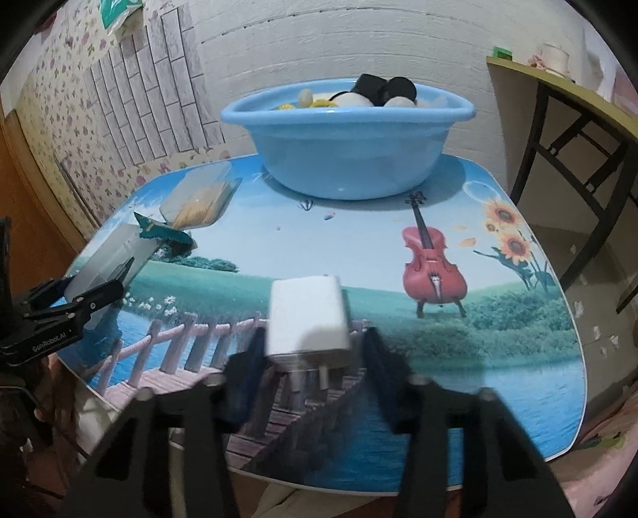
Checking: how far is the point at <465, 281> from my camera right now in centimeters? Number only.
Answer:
14.4
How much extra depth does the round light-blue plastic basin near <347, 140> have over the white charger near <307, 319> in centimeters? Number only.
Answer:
3.5
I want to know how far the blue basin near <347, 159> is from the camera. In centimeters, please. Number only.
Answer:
16.5
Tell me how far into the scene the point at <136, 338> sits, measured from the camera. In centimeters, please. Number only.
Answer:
14.2
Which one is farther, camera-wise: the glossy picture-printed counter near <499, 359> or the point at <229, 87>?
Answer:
point at <229, 87>
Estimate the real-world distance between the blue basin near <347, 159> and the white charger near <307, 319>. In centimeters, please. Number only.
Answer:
11.8
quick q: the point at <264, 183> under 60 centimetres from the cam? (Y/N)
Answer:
Y.
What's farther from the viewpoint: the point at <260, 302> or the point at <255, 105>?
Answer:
point at <255, 105>
